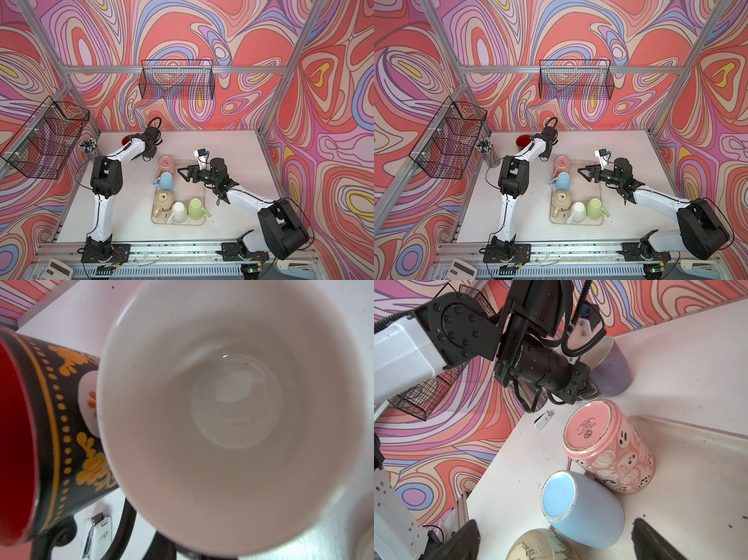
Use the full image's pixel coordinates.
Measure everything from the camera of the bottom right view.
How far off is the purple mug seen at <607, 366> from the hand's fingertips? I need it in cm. 31.6 centimeters from the fingertips.
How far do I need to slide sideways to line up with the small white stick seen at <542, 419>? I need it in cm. Around 2.4 centimeters to the left.
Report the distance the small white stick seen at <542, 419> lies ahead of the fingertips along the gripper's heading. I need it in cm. 42.0 centimeters.
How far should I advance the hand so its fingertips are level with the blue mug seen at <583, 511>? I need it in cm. Close to 6.9 centimeters.
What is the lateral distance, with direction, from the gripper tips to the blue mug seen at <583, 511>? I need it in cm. Best guess: 3.6 centimeters to the right.
